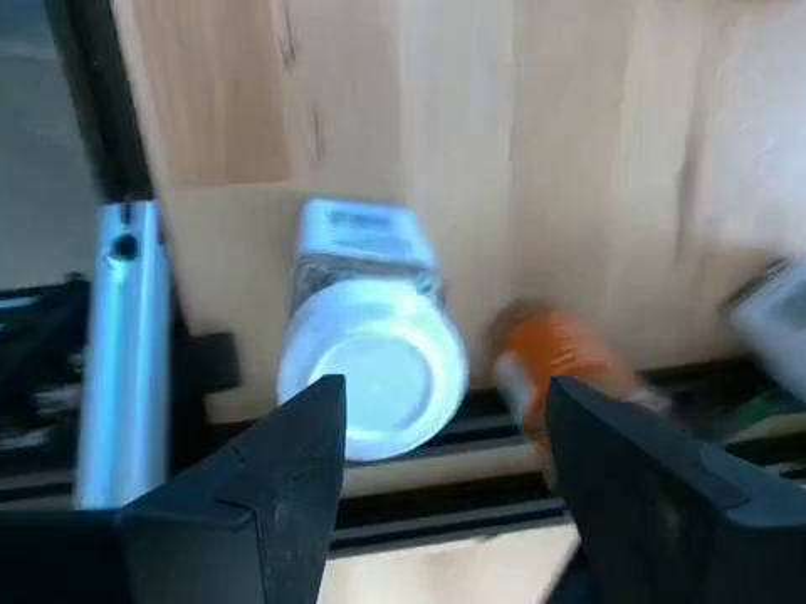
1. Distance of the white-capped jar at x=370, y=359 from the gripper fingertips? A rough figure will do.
approx. 0.03 m
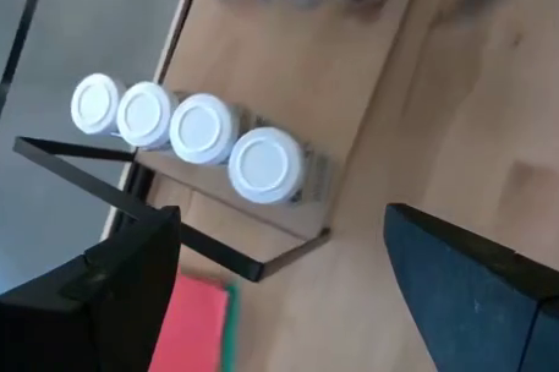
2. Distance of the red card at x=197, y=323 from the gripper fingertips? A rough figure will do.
approx. 0.31 m
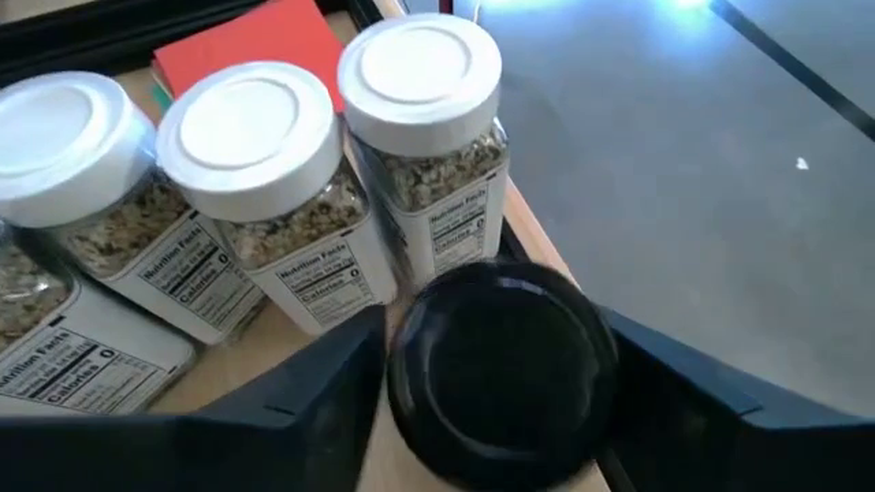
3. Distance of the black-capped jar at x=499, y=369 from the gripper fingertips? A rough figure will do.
approx. 0.03 m
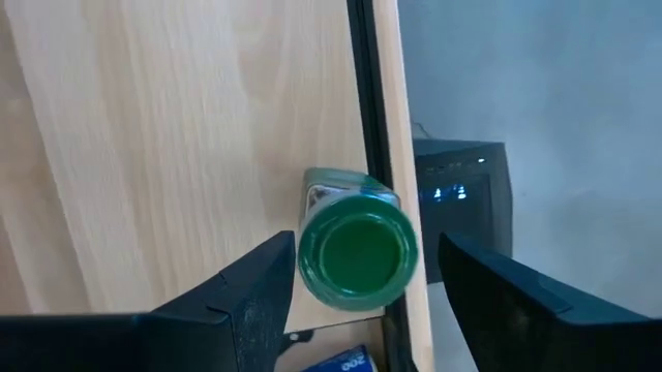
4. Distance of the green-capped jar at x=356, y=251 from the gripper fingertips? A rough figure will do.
approx. 0.01 m
